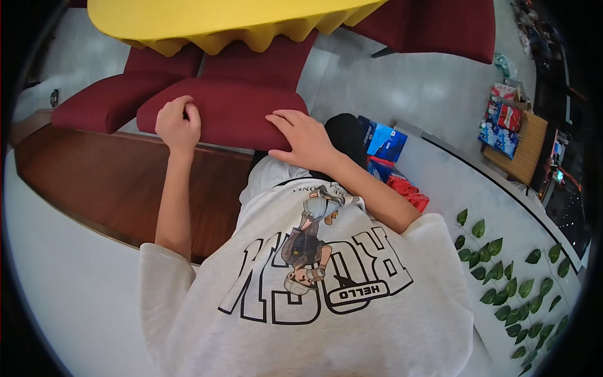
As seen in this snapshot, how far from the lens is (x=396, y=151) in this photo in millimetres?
1259

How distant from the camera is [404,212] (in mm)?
317

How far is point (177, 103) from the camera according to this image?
0.261 m

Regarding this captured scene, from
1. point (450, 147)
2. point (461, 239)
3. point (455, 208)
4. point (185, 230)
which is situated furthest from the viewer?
point (450, 147)

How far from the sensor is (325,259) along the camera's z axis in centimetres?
22.5

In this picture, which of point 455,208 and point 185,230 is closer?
point 185,230

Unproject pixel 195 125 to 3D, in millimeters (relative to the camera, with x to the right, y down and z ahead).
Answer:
(-195, -108, 300)

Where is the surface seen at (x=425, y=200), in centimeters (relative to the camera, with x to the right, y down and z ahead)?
(69.3, 8.8, 93.8)

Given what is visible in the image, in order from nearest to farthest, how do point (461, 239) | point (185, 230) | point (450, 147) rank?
point (185, 230) < point (461, 239) < point (450, 147)

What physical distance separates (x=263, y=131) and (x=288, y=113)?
62 millimetres

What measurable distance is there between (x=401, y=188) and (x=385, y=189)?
71.1 centimetres

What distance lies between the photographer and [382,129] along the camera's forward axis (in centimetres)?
116.8

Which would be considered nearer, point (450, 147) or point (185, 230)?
point (185, 230)

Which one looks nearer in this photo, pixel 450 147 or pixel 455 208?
pixel 455 208

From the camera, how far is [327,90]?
1.254 metres

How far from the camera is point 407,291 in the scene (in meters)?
0.171

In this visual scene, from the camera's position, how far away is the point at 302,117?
0.362 meters

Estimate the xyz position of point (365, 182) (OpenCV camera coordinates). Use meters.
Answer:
(0.112, -0.005, 0.333)

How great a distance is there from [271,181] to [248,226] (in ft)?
0.525

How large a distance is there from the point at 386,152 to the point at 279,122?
1088 millimetres

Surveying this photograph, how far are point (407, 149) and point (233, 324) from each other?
1.414m

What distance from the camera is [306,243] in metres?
0.247

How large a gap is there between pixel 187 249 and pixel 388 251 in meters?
0.351
